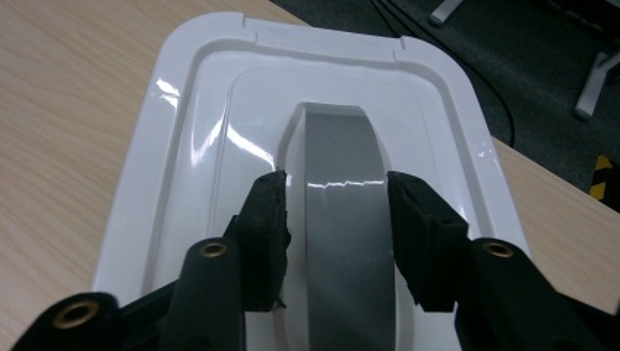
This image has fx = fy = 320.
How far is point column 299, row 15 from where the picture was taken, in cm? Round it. 129
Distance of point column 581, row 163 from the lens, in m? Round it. 1.20
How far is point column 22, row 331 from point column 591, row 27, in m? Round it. 2.37
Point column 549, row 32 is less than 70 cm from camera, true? no
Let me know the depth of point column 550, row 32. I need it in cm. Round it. 157
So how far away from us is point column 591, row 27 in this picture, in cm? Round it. 165
